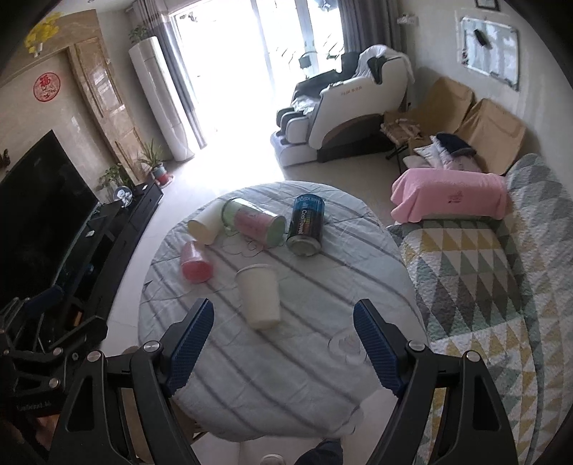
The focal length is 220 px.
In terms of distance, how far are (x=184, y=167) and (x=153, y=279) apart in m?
2.325

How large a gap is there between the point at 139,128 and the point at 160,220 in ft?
4.008

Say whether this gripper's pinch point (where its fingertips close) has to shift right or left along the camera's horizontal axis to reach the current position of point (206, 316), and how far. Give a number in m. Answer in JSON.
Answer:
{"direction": "left", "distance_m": 0.042}

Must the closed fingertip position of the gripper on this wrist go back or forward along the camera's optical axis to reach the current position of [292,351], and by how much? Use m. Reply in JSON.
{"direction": "forward", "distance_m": 0.183}

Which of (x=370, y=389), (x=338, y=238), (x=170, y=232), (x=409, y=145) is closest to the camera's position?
(x=370, y=389)

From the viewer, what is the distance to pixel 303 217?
1.319ft

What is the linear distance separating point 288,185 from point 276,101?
8.080 feet

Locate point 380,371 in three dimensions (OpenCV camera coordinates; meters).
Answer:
(0.045, 0.058, 0.082)

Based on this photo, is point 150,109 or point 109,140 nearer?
point 109,140

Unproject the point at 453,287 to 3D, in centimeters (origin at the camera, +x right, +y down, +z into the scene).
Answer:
(62.4, 15.7, 62.3)

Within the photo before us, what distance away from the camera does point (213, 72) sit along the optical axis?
2.122 m

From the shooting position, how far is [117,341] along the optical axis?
3.566 ft

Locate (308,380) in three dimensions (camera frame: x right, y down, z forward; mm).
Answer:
(37, 198, 278)

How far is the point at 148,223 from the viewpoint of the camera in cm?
177.6

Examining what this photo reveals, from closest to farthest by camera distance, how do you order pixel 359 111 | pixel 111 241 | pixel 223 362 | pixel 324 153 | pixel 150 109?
pixel 223 362, pixel 111 241, pixel 359 111, pixel 324 153, pixel 150 109

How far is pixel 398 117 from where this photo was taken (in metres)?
1.492

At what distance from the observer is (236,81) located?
2.265 meters

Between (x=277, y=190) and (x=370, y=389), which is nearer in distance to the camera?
(x=370, y=389)

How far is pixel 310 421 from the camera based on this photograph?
0.793ft

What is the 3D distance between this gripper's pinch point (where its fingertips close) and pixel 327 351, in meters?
0.222

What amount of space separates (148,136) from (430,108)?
2.969m

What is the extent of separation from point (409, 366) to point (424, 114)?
6.963ft

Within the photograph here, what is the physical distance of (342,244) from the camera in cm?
41.9

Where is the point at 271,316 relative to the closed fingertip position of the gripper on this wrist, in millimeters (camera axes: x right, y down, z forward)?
(-18, 67, 182)

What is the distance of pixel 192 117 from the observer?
7.487 ft

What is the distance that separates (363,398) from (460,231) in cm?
87.4
